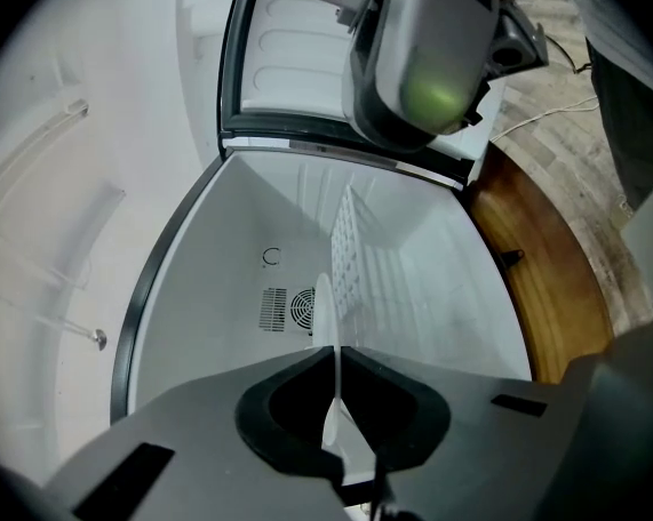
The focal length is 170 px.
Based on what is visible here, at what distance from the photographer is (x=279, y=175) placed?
0.305 metres

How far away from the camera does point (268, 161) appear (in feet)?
0.926

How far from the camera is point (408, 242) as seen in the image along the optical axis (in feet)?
1.543

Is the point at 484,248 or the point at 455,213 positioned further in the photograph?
the point at 455,213

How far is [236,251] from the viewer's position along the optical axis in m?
0.292

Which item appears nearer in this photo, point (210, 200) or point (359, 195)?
point (210, 200)

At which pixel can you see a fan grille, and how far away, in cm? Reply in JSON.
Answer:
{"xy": [302, 311], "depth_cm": 33.9}

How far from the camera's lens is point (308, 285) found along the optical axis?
0.370m

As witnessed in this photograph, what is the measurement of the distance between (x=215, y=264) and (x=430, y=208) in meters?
0.470

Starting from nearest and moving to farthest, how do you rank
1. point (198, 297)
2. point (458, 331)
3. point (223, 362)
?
point (198, 297) → point (223, 362) → point (458, 331)

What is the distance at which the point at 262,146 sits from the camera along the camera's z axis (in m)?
0.264

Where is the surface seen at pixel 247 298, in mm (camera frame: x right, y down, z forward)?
(-160, 77, 331)

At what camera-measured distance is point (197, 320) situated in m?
0.181

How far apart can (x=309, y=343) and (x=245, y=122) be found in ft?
1.319

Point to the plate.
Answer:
[326,323]

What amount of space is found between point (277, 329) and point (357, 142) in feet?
1.236

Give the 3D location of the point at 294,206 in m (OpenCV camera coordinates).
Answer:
(-0.069, -0.117, 0.361)

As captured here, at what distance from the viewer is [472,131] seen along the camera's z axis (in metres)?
0.227

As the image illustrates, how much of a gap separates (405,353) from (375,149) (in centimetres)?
43.1
